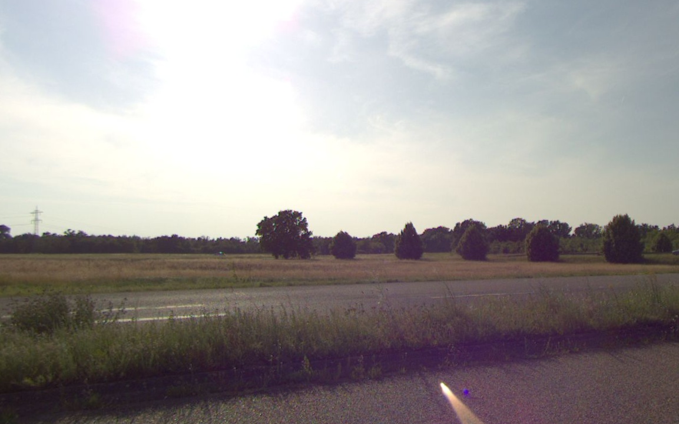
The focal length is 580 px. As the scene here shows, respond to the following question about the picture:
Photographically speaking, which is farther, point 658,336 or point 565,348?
point 658,336

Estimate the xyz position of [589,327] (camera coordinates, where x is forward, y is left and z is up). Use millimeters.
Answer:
(8177, -3634, -1612)

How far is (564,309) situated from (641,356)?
1.57 m

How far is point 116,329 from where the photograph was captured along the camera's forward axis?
5998mm

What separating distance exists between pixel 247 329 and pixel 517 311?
3950 mm

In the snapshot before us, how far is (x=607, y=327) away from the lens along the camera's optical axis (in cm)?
829

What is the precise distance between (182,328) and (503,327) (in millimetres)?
4088

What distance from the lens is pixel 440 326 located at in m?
7.36

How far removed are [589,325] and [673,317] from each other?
1966 millimetres

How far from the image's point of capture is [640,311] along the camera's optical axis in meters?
8.87

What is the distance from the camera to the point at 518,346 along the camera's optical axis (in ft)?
23.8

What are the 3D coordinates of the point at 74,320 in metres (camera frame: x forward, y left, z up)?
(6.76, 3.01, -1.19)

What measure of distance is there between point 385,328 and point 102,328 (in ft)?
10.5

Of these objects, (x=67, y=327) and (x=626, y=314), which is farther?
(x=626, y=314)

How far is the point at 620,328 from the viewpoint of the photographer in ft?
27.4

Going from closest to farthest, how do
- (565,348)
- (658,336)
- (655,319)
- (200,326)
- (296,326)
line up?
1. (200,326)
2. (296,326)
3. (565,348)
4. (658,336)
5. (655,319)

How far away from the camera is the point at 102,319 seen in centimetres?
687

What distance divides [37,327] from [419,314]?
4.61 m

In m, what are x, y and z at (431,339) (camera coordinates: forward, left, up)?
(6.99, -1.14, -1.49)

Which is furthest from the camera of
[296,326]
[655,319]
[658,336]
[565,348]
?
[655,319]

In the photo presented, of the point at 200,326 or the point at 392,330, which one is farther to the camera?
the point at 392,330

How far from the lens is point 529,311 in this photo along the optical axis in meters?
8.27

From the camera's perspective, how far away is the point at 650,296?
926 cm
